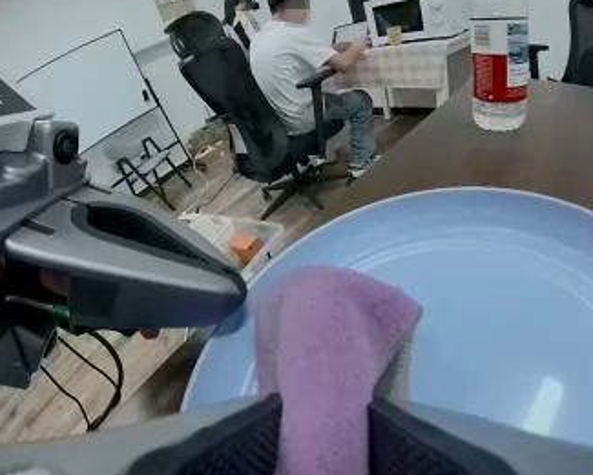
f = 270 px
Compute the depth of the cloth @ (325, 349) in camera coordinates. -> About 98 millimeters
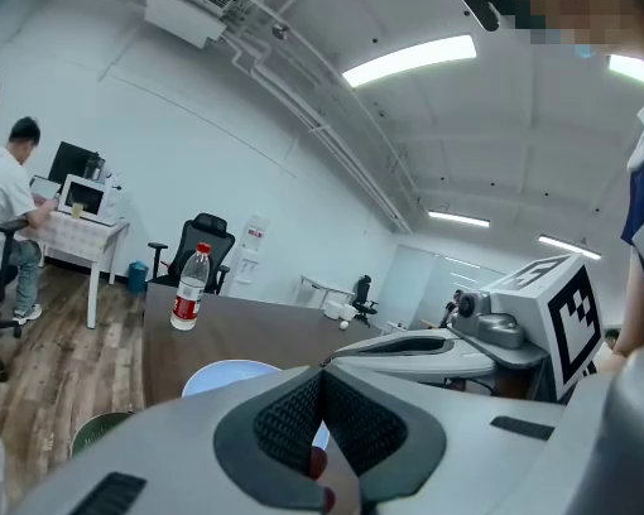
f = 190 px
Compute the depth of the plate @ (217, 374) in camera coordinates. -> About 299 millimeters
